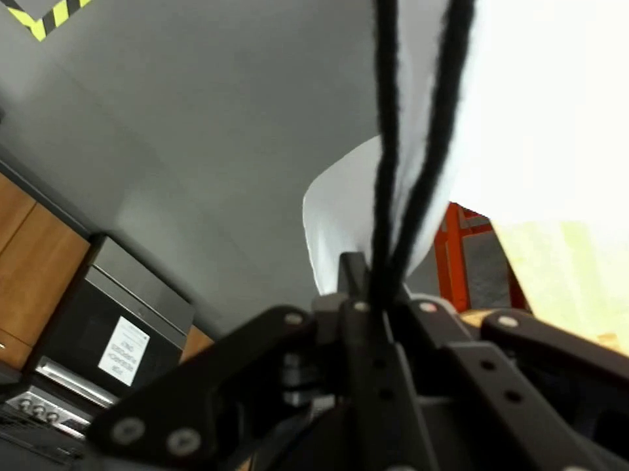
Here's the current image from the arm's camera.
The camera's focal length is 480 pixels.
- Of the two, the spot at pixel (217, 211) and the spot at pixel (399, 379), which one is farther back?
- I'd go with the spot at pixel (217, 211).
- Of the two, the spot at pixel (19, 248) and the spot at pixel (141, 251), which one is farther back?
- I'd go with the spot at pixel (141, 251).
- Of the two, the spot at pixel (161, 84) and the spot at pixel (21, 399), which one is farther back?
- I'd go with the spot at pixel (21, 399).
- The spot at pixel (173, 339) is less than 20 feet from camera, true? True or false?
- true
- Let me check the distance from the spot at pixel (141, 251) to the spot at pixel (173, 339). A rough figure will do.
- It's about 2 feet.
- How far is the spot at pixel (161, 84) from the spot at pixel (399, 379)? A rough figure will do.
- Roughly 6 feet in a straight line.
